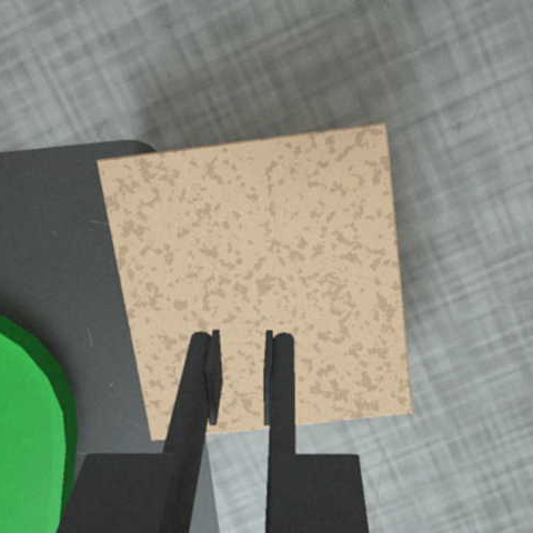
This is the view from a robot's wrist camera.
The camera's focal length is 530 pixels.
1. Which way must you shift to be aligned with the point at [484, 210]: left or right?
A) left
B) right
B)
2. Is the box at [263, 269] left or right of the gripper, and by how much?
Right 0.002 m
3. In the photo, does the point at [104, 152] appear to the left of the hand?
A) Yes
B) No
A)
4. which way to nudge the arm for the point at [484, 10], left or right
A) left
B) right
B)
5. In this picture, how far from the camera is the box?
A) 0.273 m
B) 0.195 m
B)
